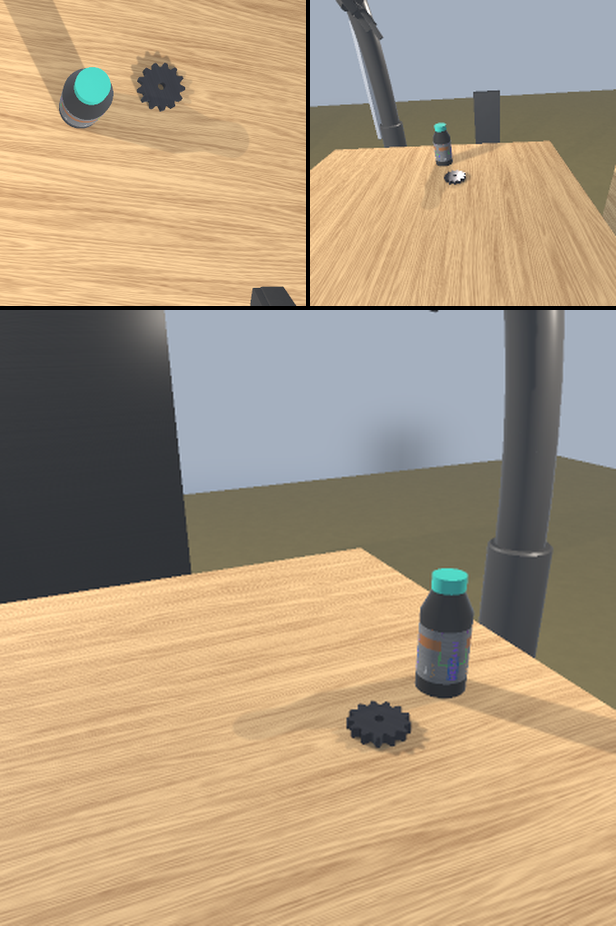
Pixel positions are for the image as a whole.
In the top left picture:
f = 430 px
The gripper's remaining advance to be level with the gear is 36 cm.
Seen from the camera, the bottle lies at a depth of 36 cm.
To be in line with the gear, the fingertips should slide 7 cm to the right.
